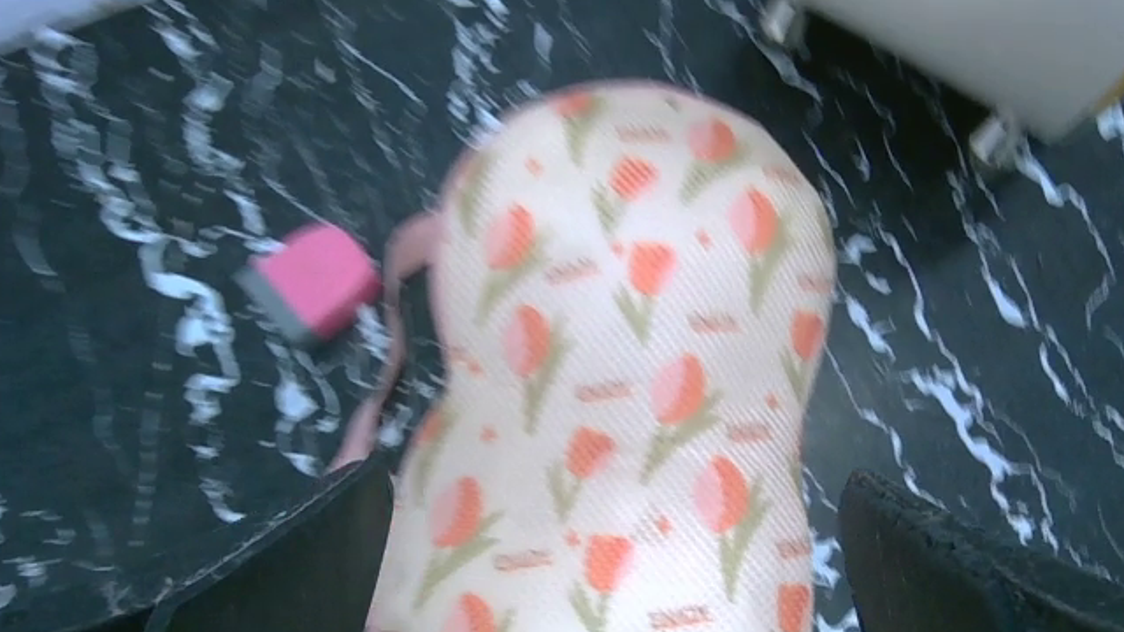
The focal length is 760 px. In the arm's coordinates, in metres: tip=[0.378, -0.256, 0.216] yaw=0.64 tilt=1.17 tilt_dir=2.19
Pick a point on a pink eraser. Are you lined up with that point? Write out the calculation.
Pink eraser: pixel (315, 280)
Going straight down, the gripper lands at: (603, 553)
Offset right in the picture: about -0.133 m
Offset up in the picture: about 0.124 m
Picture right, in the arm's axes = (cos(yaw), sin(yaw)) = (cos(0.64), sin(0.64)) = (0.802, 0.597)
Picture up, in the arm's axes = (-sin(yaw), cos(yaw)) = (-0.597, 0.802)
Move = offset right * picture right + offset up * picture up = -0.133 * (0.802, 0.597) + 0.124 * (-0.597, 0.802) = (-0.181, 0.020) m
Goal = tip + move = (0.378, -0.256) + (-0.181, 0.020) = (0.197, -0.236) m
Length of the move = sqrt((-0.181)^2 + 0.020^2) = 0.182 m
Lined up (within 0.02 m)? 0.182 >= 0.02, so no
